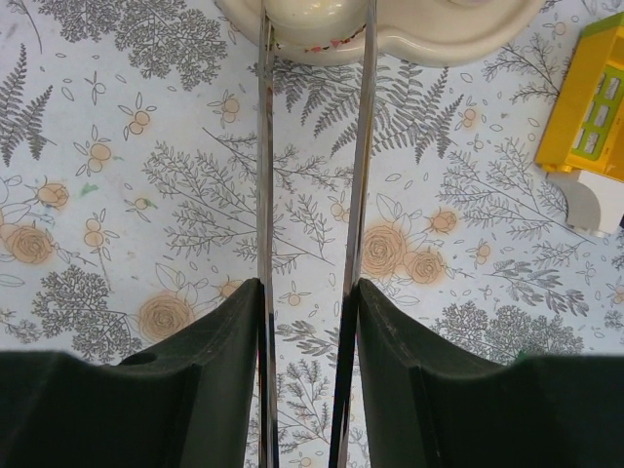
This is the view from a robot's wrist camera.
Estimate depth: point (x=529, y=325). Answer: Close to 0.333 meters.
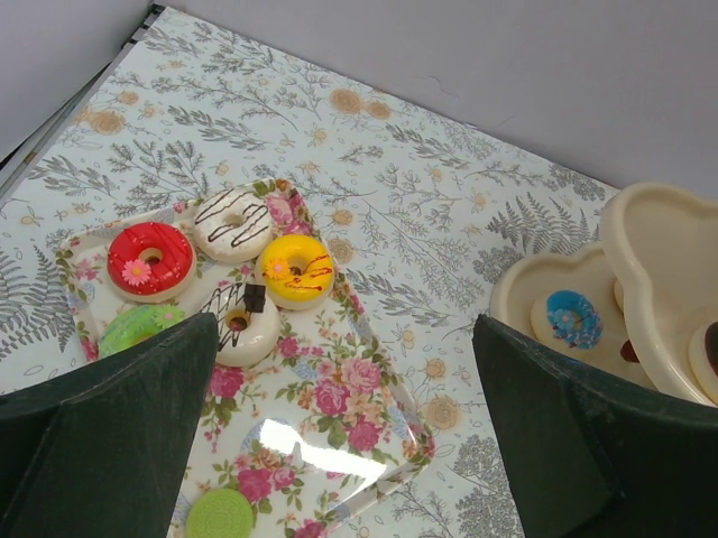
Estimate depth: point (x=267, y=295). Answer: Close to 0.359 meters.
